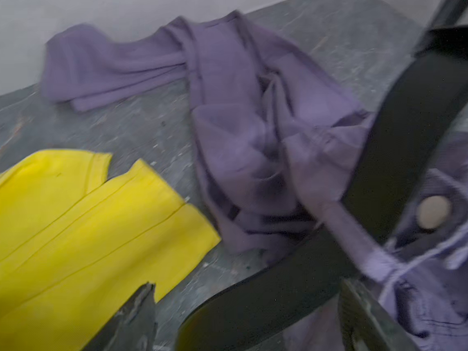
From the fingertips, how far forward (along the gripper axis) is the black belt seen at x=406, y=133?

4.9 cm

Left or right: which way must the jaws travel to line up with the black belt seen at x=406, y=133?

Right

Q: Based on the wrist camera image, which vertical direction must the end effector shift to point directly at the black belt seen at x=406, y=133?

Up

